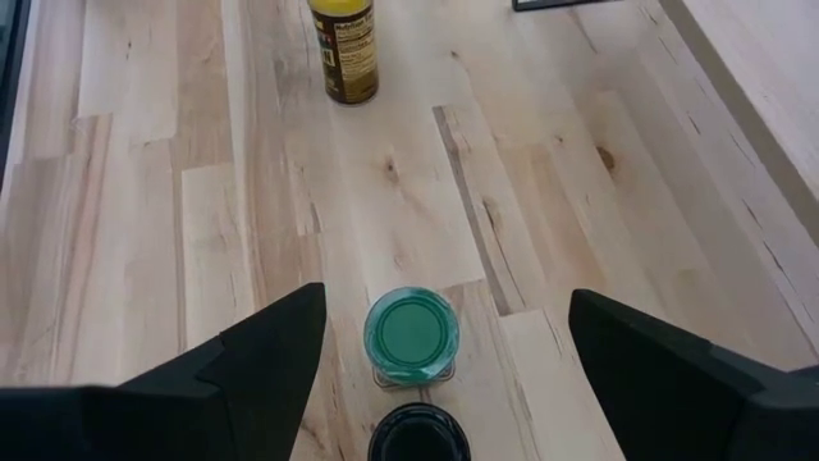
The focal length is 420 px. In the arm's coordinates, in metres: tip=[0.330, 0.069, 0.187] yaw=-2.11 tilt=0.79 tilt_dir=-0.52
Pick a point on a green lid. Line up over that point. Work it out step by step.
Green lid: at (411, 327)
Spot straight below the gripper: (437, 354)
Offset right in the image ≈ -0.012 m
Offset up in the image ≈ 0.013 m
Image right, in the arm's axes = (cos(yaw), sin(yaw)) = (cos(-2.11), sin(-2.11)) = (-0.513, -0.858)
Image up, in the arm's axes = (-sin(yaw), cos(yaw)) = (0.858, -0.513)
Move = offset right × image right + offset up × image up = -0.012 × (-0.513, -0.858) + 0.013 × (0.858, -0.513) = (0.017, 0.004) m
Goal = tip + move = (0.330, 0.069) + (0.017, 0.004) = (0.347, 0.073) m
Distance to move = √(0.017² + 0.004²) = 0.017 m
Lined up before the move (within 0.02 m)? 0.017 < 0.02, so yes
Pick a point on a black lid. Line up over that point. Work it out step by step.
Black lid: at (419, 433)
Spot straight below the gripper: (437, 354)
Offset right in the image ≈ -0.008 m
Offset up in the image ≈ -0.033 m
Image right, in the arm's axes = (cos(yaw), sin(yaw)) = (cos(-2.11), sin(-2.11)) = (-0.513, -0.858)
Image up, in the arm's axes = (-sin(yaw), cos(yaw)) = (0.858, -0.513)
Move = offset right × image right + offset up × image up = -0.008 × (-0.513, -0.858) + (-0.033) × (0.858, -0.513) = (-0.024, 0.024) m
Goal = tip + move = (0.330, 0.069) + (-0.024, 0.024) = (0.306, 0.093) m
Distance to move = √((-0.024)² + 0.024²) = 0.034 m
Lined up before the move (within 0.02 m)? 0.034 ≥ 0.02, so no
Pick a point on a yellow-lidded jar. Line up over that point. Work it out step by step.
Yellow-lidded jar: at (348, 74)
Spot straight below the gripper: (437, 354)
Offset right in the image ≈ -0.066 m
Offset up in the image ≈ 0.232 m
Image right, in the arm's axes = (cos(yaw), sin(yaw)) = (cos(-2.11), sin(-2.11)) = (-0.513, -0.858)
Image up, in the arm's axes = (-sin(yaw), cos(yaw)) = (0.858, -0.513)
Move = offset right × image right + offset up × image up = -0.066 × (-0.513, -0.858) + 0.232 × (0.858, -0.513) = (0.233, -0.062) m
Goal = tip + move = (0.330, 0.069) + (0.233, -0.062) = (0.563, 0.007) m
Distance to move = √(0.233² + (-0.062)²) = 0.241 m
Lined up before the move (within 0.02 m)? 0.241 ≥ 0.02, so no
